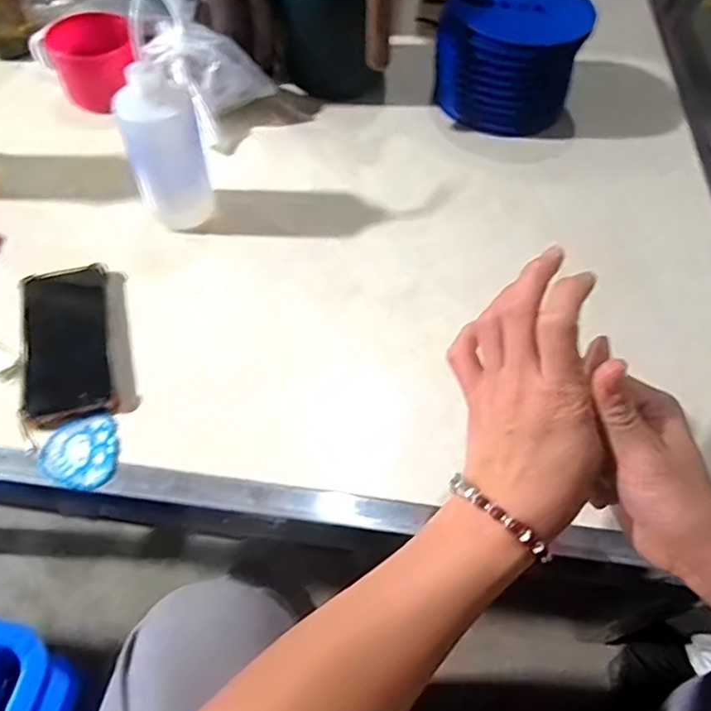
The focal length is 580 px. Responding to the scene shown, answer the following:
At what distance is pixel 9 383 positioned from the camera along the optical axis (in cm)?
51.1

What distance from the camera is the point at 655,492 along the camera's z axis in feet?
1.056

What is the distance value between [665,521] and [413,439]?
224 millimetres

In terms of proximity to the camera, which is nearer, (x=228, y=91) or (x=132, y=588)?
(x=228, y=91)

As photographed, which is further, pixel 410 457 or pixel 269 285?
pixel 269 285

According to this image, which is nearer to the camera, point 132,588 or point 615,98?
point 615,98

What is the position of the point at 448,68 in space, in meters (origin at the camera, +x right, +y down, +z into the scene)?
(0.113, -0.350, 0.693)

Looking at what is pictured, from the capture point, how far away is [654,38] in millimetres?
882

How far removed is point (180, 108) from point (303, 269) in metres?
0.189

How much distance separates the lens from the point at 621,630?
84.0 cm

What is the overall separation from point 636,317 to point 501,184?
0.214 m

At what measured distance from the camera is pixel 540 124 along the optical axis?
29.75 inches

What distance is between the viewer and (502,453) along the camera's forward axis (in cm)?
33.5

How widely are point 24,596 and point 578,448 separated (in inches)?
34.36

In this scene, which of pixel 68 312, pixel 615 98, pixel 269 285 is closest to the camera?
pixel 68 312

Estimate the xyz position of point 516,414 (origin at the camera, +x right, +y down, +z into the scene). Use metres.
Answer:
(0.091, 0.033, 0.329)

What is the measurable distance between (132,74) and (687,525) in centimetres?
53.5

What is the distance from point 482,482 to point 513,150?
50.9cm

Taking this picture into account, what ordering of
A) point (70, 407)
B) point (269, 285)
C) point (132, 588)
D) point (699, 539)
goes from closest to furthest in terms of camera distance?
1. point (699, 539)
2. point (70, 407)
3. point (269, 285)
4. point (132, 588)

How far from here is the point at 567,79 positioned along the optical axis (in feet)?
2.366

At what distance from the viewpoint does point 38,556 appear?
896 millimetres

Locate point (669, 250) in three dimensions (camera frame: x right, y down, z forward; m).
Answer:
(0.345, -0.116, 0.627)

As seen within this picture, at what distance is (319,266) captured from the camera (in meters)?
0.599
